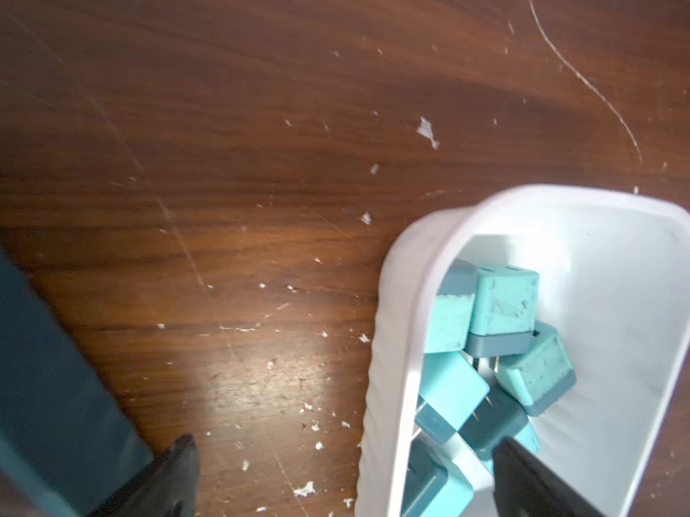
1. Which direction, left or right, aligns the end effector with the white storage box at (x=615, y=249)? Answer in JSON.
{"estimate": "right"}
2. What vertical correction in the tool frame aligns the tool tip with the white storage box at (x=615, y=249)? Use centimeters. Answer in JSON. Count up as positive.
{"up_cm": 1.6}
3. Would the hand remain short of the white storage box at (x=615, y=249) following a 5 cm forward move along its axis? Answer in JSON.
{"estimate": true}
